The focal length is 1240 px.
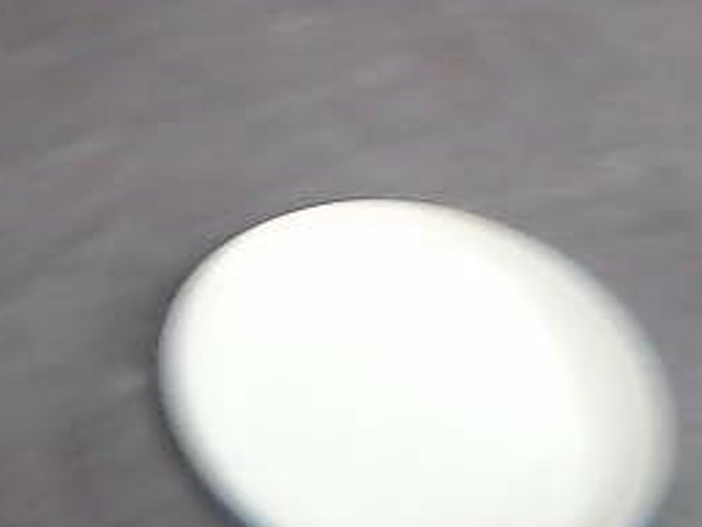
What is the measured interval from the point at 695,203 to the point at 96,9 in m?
0.330

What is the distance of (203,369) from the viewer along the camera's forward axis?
523 mm

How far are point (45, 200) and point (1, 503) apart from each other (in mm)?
159

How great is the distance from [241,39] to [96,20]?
0.075 metres

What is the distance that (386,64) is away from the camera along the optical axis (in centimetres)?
67.9

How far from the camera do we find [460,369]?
53.9cm

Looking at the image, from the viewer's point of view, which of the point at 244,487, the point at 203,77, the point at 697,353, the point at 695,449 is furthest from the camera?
the point at 203,77

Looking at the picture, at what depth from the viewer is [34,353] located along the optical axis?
1.733ft

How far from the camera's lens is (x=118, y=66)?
0.649 metres

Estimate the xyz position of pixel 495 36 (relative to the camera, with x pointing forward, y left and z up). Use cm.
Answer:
(70.9, -8.2, 12.9)

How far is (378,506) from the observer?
0.493m

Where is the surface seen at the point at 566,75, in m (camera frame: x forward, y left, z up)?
(0.695, -0.121, 0.106)

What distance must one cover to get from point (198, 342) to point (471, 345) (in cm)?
11.9

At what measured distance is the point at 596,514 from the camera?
496 millimetres

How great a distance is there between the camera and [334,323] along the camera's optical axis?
1.803ft

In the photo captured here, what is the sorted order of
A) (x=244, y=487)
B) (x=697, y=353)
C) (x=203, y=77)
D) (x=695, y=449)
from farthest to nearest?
1. (x=203, y=77)
2. (x=697, y=353)
3. (x=695, y=449)
4. (x=244, y=487)

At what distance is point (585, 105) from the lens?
0.679 metres

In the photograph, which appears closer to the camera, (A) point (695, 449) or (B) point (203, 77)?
(A) point (695, 449)

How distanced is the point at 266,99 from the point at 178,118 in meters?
0.047

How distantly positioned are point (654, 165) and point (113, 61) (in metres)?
0.286

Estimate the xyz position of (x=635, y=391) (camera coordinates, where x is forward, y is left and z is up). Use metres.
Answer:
(0.539, -0.126, -0.057)

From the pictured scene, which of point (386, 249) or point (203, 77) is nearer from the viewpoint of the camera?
point (386, 249)
